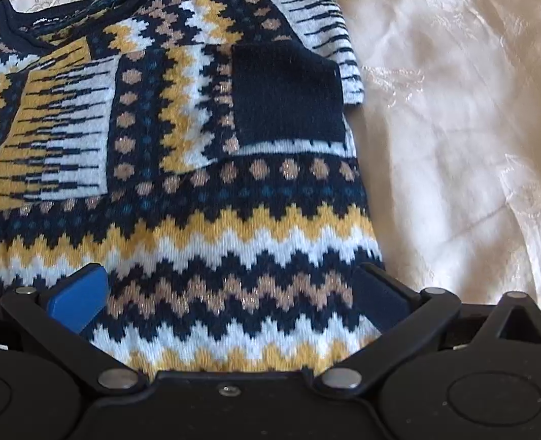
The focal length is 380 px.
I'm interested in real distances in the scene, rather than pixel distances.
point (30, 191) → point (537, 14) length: 0.40 meters
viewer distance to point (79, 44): 0.24 meters
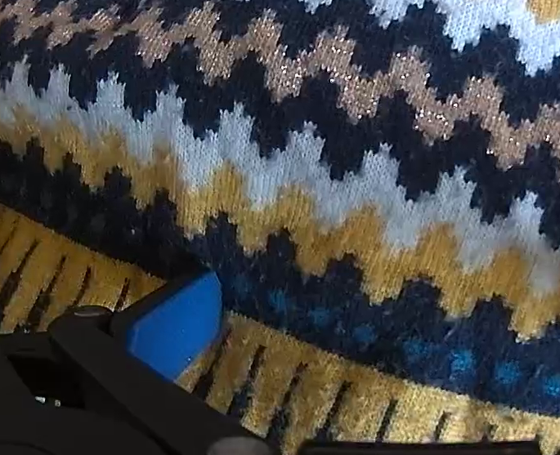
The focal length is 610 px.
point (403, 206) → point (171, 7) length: 0.08 meters
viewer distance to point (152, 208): 0.15 meters
